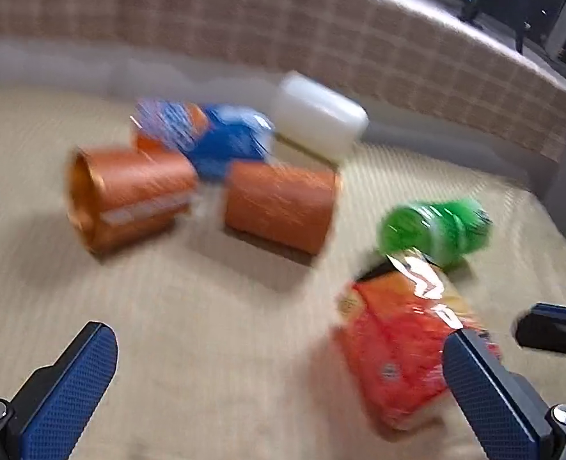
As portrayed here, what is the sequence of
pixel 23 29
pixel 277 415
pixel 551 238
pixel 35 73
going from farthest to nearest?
1. pixel 551 238
2. pixel 35 73
3. pixel 23 29
4. pixel 277 415

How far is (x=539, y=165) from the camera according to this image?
59.8 centimetres

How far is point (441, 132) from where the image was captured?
525mm

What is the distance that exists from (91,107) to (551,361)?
566 mm

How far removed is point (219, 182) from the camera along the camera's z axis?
35.4 centimetres

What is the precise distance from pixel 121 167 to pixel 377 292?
183 mm

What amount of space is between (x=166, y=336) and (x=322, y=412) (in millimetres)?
110

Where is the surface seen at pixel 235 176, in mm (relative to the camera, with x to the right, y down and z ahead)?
(-36, -40, 295)

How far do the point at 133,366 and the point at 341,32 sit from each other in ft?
1.306

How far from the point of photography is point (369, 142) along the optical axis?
0.523 metres

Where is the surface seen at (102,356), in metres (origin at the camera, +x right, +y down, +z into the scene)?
(-0.050, 0.036, 0.097)

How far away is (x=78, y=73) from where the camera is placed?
407 millimetres

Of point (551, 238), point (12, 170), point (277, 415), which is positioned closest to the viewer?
point (277, 415)

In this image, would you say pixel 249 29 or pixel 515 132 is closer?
pixel 249 29

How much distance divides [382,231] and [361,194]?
0.083 metres

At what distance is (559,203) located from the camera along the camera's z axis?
684mm

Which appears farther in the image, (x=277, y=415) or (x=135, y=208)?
(x=135, y=208)

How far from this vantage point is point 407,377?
20.1 centimetres

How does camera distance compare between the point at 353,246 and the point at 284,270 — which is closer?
the point at 284,270

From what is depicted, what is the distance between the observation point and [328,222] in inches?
11.22

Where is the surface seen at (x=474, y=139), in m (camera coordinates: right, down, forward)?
(0.293, -0.136, 0.542)

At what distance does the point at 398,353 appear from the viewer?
0.689ft

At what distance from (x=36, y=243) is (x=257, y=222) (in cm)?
17.0
